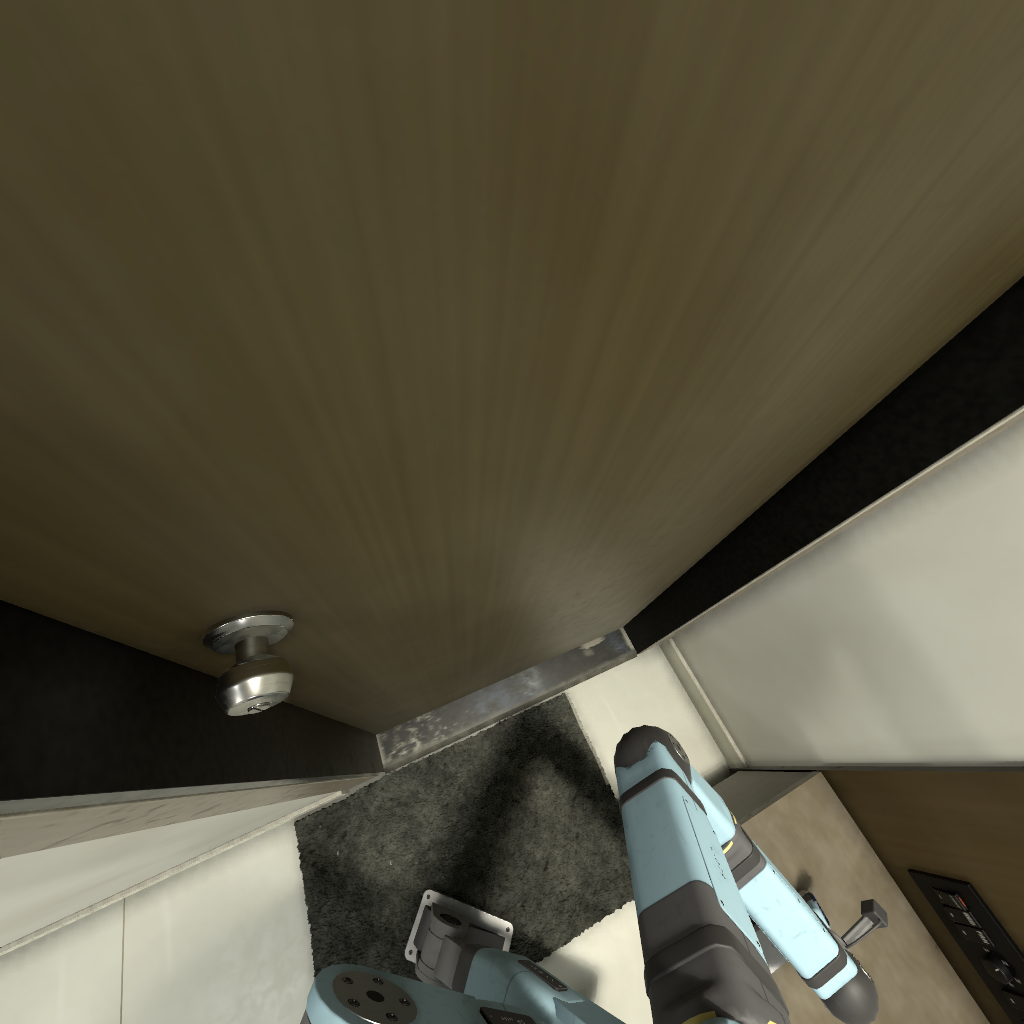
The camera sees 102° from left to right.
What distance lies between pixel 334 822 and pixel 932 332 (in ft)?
4.75

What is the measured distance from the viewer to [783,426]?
0.46m

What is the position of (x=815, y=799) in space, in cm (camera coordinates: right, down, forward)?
(63.8, 60.4, 86.2)

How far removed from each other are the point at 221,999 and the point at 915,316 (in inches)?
64.87

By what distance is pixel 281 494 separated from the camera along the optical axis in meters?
0.23

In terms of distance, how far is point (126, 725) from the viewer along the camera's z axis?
278 mm

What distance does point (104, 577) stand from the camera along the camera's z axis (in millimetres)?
232

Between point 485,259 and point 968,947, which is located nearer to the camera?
point 485,259

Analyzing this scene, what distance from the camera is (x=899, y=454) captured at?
1.723 feet

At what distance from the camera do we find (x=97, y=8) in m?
0.09

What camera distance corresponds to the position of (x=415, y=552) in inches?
14.04

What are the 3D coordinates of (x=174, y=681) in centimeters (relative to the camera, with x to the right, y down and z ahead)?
(-28.3, 14.2, 34.3)

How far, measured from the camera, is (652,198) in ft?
0.58

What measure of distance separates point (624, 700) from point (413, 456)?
1263 mm

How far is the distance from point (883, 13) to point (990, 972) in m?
1.24

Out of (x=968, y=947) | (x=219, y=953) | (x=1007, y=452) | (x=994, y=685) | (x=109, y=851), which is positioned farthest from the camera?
(x=219, y=953)

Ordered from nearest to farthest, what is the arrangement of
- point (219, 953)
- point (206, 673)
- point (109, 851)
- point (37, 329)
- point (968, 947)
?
1. point (37, 329)
2. point (206, 673)
3. point (109, 851)
4. point (968, 947)
5. point (219, 953)

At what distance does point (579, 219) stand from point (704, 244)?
8.0 cm

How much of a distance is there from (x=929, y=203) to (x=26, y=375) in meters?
0.46

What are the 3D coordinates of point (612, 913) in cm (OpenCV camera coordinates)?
(24.8, 99.0, 101.1)

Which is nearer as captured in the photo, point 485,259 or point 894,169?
point 485,259

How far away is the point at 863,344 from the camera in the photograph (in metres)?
0.37

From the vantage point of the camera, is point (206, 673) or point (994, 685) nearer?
point (206, 673)
